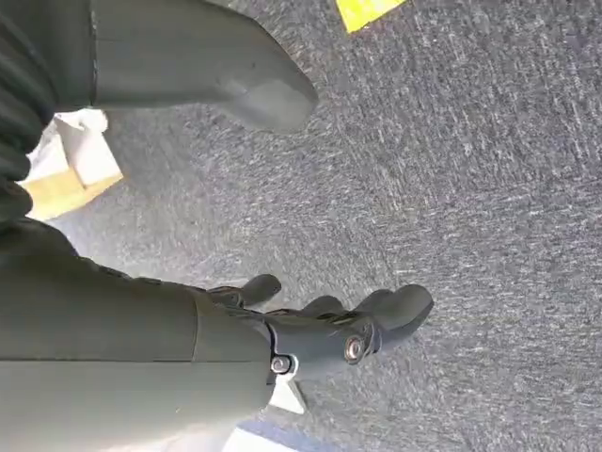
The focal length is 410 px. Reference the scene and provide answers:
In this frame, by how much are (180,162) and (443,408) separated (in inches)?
34.27

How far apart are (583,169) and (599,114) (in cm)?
7.0

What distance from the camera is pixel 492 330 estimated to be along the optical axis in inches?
27.15

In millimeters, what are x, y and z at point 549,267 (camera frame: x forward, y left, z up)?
(579, -367, -62)

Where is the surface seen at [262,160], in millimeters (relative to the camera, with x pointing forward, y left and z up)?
(884, 81, 141)

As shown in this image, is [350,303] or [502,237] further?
[350,303]

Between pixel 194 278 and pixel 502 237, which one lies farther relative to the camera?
pixel 194 278

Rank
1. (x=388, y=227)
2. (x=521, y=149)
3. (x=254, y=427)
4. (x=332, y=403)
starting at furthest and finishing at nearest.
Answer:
(x=254, y=427) → (x=332, y=403) → (x=388, y=227) → (x=521, y=149)

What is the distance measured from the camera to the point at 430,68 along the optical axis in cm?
57.3

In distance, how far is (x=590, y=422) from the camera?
64.0cm

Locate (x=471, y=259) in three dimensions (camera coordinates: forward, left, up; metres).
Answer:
(0.658, -0.282, -0.055)

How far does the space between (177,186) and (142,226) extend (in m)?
0.35

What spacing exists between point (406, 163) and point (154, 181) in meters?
0.82

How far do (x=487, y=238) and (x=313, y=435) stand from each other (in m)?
0.95

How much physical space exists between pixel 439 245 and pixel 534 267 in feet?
0.49

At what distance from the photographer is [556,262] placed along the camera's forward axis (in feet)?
1.87

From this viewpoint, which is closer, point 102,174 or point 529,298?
point 529,298

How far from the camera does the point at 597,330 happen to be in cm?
57.1

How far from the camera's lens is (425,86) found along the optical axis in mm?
589

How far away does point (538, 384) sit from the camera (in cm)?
67.5

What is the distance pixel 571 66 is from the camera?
0.46 m

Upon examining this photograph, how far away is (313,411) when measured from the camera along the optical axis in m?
1.21

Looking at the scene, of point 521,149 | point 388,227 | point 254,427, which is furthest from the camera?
point 254,427
